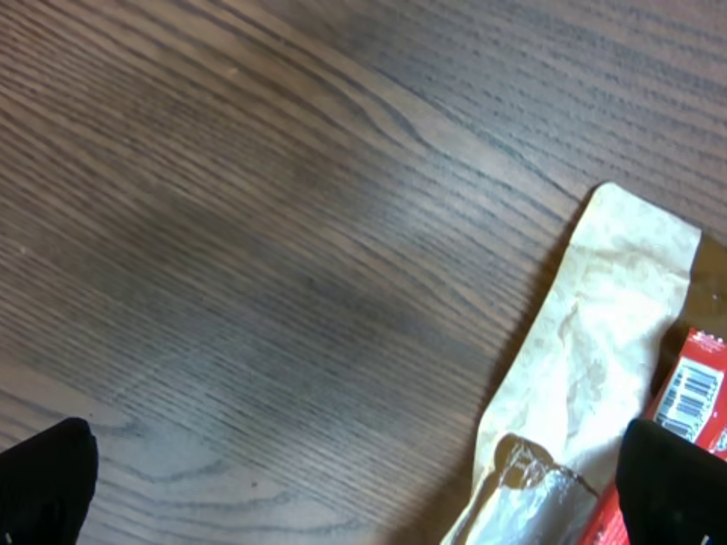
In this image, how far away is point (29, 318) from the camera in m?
0.186

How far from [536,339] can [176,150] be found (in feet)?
0.489

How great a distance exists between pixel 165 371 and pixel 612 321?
0.171m

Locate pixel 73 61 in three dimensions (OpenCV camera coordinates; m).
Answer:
(-0.101, -0.074, 0.168)

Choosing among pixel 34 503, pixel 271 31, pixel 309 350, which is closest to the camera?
pixel 34 503

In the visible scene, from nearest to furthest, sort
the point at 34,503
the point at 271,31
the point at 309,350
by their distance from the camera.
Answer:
the point at 34,503, the point at 271,31, the point at 309,350

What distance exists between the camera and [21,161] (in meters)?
0.174

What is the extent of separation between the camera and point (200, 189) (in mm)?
179

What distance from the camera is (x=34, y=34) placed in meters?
0.166

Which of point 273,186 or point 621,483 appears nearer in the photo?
point 621,483

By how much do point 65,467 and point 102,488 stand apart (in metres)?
0.146

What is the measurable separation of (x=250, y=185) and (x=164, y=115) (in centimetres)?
3.9

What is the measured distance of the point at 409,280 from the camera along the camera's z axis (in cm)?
18.8

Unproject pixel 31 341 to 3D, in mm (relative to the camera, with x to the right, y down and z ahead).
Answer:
(-131, 27, 188)

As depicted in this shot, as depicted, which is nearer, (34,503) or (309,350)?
(34,503)

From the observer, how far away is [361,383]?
0.196 meters

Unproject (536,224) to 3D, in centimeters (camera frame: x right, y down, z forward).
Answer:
(6.5, -1.8, 18.5)

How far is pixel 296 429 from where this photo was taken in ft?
0.655

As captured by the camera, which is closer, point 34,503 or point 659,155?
point 34,503

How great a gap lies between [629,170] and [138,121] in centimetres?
17.9

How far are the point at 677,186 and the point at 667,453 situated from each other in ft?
0.461

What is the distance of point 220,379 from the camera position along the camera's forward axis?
19.4cm

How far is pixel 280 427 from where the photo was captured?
19.9 centimetres
